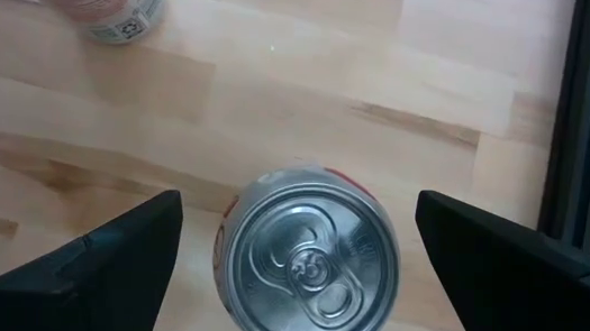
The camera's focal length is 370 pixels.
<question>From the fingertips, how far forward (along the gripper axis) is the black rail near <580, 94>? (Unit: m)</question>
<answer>approximately 0.132 metres</answer>
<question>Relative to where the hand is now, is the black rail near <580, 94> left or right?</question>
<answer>right</answer>
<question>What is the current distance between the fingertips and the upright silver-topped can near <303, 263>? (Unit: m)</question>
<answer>approximately 0.017 metres</answer>
